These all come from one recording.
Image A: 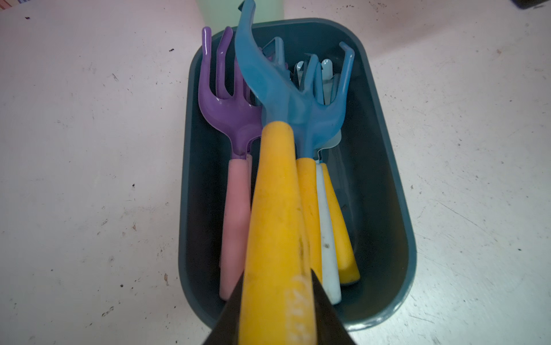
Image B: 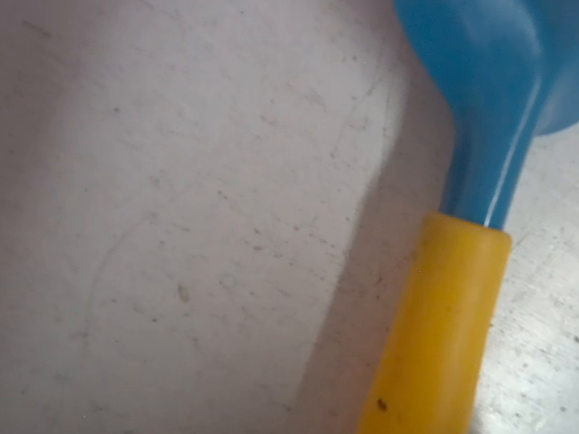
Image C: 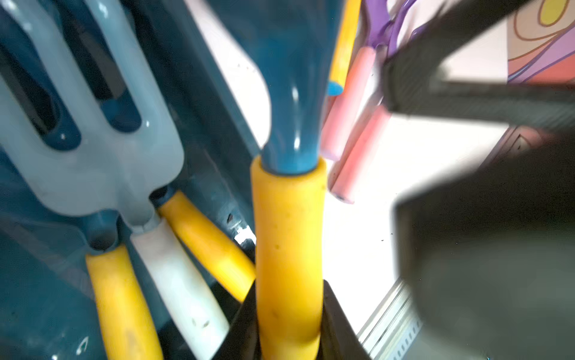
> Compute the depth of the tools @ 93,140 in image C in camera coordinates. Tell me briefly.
9.0 cm from the camera.
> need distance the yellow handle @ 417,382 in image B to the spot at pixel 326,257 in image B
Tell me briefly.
About 3.0 cm apart.
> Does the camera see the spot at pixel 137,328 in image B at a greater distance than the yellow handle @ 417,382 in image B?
yes
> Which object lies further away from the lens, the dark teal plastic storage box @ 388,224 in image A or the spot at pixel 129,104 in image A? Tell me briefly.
The spot at pixel 129,104 in image A, I'd say.
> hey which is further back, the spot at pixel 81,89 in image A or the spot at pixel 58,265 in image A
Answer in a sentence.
The spot at pixel 81,89 in image A is farther.
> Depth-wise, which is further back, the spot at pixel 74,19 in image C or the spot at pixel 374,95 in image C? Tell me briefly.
The spot at pixel 374,95 in image C.
